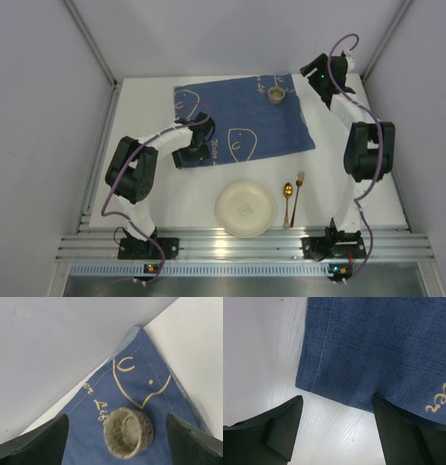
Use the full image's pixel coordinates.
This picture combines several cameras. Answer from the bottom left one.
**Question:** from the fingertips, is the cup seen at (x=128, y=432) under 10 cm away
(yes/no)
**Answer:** No

